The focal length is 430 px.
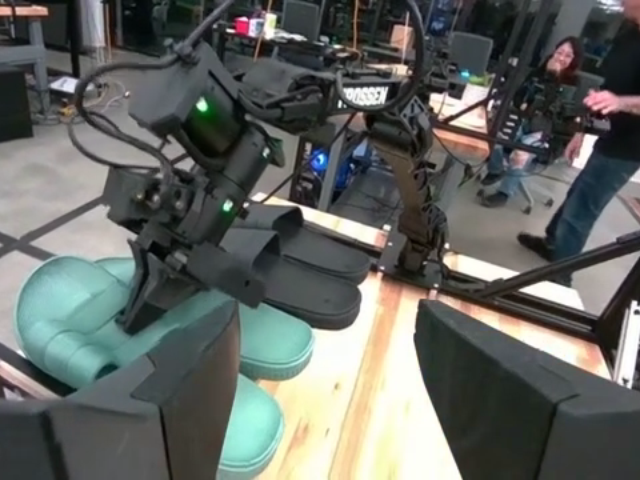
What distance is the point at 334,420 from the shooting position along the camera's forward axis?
1.844 feet

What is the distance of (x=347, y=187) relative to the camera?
2889mm

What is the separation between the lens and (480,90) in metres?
2.75

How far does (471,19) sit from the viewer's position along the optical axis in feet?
11.69

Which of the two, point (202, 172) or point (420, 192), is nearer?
point (202, 172)

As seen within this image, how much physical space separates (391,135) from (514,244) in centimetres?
284.1

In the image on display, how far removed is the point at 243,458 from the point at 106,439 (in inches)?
11.97

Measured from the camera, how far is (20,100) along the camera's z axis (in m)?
2.88

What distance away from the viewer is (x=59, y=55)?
4263 mm

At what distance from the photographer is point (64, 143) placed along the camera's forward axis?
308.0 centimetres

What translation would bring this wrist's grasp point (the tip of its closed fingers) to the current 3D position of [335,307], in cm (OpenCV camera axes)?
(1.4, 5.6, 37.9)

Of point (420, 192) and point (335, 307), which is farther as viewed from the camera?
point (420, 192)

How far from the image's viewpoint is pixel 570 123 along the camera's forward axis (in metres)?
1.97

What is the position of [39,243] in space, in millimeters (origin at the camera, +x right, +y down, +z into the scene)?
(-1393, 16, 2040)

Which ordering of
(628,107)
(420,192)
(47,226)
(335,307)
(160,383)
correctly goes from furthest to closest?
1. (47,226)
2. (628,107)
3. (420,192)
4. (335,307)
5. (160,383)

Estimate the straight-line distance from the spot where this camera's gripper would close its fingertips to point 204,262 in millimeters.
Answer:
248

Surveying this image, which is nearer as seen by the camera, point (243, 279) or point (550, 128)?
point (243, 279)

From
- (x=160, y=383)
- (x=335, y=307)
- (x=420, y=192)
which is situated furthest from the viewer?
(x=420, y=192)

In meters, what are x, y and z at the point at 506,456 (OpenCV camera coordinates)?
(0.030, 0.035, 0.071)

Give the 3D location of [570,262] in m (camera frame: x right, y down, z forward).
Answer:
(0.440, 0.039, 0.788)

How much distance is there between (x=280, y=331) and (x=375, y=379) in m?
0.27

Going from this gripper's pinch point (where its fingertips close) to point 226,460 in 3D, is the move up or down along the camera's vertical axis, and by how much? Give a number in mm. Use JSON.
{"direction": "down", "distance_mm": 140}

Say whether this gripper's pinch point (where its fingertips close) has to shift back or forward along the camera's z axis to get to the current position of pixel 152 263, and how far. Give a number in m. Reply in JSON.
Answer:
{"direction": "forward", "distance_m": 0.238}

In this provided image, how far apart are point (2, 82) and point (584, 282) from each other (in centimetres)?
395.0

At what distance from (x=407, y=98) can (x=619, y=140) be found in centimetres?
210.7

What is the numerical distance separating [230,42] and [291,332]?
482.1cm

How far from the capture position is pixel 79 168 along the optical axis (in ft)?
9.12
